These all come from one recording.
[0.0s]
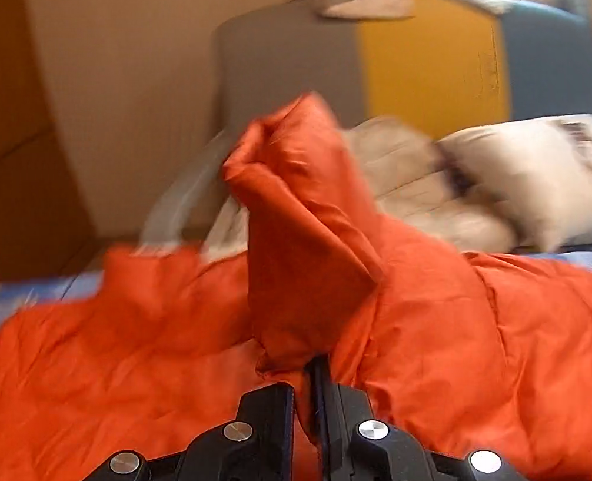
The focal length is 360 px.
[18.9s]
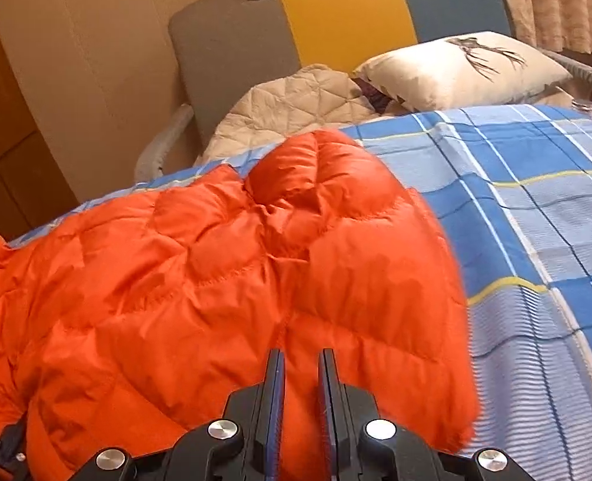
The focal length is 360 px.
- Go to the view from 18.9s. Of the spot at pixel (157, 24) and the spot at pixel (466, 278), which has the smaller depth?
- The spot at pixel (466, 278).
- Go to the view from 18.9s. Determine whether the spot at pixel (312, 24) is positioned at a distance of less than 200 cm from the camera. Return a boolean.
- True
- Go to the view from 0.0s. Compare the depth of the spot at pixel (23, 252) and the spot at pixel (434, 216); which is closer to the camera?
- The spot at pixel (434, 216).
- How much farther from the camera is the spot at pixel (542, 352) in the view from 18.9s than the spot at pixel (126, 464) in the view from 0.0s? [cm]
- 11.8 cm.
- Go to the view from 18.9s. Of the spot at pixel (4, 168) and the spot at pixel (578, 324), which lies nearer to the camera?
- The spot at pixel (578, 324).
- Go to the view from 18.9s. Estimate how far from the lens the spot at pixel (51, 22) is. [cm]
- 114.0 cm.
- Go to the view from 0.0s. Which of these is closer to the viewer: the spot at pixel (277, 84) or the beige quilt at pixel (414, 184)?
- The beige quilt at pixel (414, 184).
